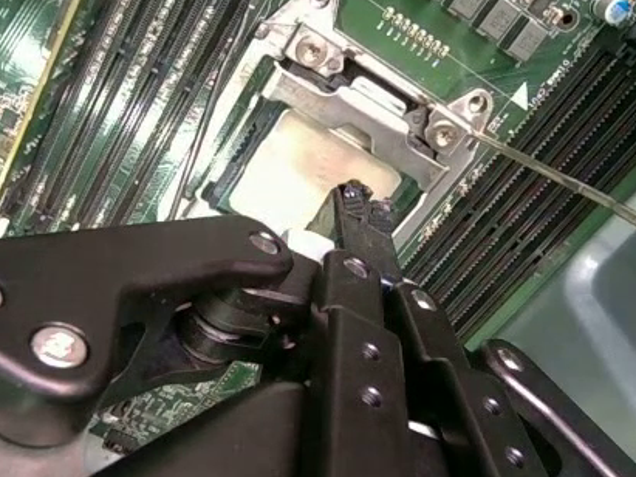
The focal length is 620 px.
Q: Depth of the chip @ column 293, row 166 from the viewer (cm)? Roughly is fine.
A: 18cm
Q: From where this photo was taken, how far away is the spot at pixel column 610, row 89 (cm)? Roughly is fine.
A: 18cm
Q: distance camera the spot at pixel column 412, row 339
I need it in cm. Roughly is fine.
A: 11cm
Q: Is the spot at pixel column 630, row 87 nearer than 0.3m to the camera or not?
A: Yes
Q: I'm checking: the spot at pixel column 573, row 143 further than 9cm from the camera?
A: Yes
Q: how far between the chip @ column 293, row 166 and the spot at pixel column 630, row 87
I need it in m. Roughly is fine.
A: 0.10m
